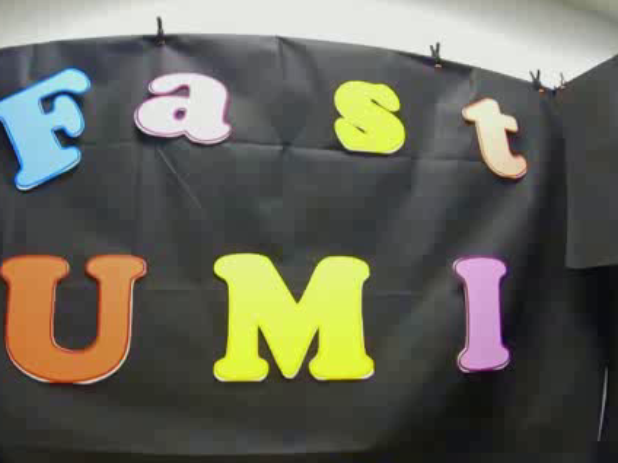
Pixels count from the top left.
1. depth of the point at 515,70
approximately 1313 millimetres
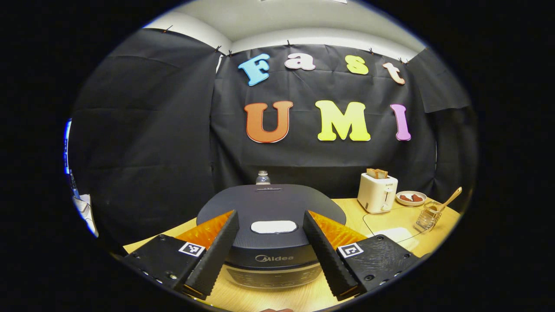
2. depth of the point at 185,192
approximately 705 millimetres
